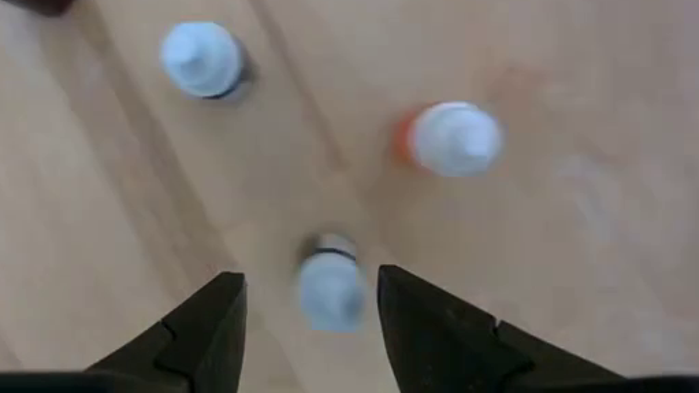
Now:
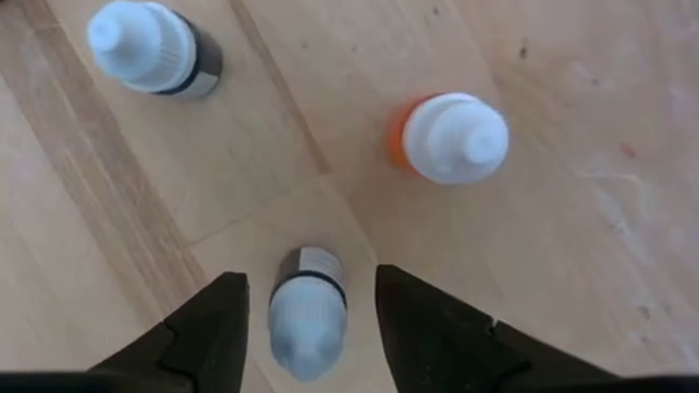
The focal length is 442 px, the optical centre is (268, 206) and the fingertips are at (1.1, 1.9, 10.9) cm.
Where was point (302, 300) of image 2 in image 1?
[326, 271]
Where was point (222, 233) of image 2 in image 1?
[249, 221]
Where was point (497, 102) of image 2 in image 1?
[490, 108]
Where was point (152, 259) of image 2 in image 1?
[186, 244]
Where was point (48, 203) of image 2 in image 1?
[94, 194]
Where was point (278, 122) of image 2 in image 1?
[301, 123]
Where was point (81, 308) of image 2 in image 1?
[118, 288]
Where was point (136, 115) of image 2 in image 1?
[175, 117]
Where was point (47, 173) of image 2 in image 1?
[93, 167]
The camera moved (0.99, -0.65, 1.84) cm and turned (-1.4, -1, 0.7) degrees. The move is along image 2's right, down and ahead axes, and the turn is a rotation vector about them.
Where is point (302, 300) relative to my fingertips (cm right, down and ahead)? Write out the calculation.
Same point in image 1: (326, 271)
Lens distortion: small
With the camera's turn undone = (326, 271) rotated by (1.4, 1, -0.7) degrees = (334, 259)
Parallax in y = 259 - 300 = -41 px
Pixels from centre = 259 - 206 = 53 px
Depth = (focal length · move down - pixels from centre · move ahead) / parallax = (442 · (-0.65) - 53 · 1.84) / (-41) = (-287.3 - 97.52) / (-41) = -384.82 / (-41) = 9.4 cm
Right of the camera = (x - centre x) · depth / focal length = (302 - 268) · 9.4 / 442 = 0.7 cm
Down from the camera = (y - centre y) · depth / focal length = (300 - 206) · 9.4 / 442 = 2.0 cm
From the fingertips = (right, down, depth) - fingertips = (0.7, 2.0, 9.4) - (1.1, 1.9, 10.9) = (-0.4, 0.1, -1.5) cm
Between the fingers? yes
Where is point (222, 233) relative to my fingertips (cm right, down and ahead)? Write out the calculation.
Same point in image 1: (249, 221)
Lens distortion: small
With the camera's turn undone = (249, 221) rotated by (1.4, 1, -0.7) degrees = (257, 210)
Parallax in x = 257 - 222 = 35 px
Pixels from centre = 257 - 268 = -11 px
Depth = (focal length · move right - pixels from centre · move ahead) / parallax = (442 · 0.99 - (-11) · 1.84) / 35 = (437.58 - (-20.24)) / 35 = 457.82 / 35 = 13.1 cm
Right of the camera = (x - centre x) · depth / focal length = (222 - 268) · 13.1 / 442 = -1.4 cm
Down from the camera = (y - centre y) · depth / focal length = (233 - 206) · 13.1 / 442 = 0.8 cm
From the fingertips = (right, down, depth) - fingertips = (-1.4, 0.8, 13.1) - (1.1, 1.9, 10.9) = (-2.5, -1.1, 2.2) cm
Between the fingers? no
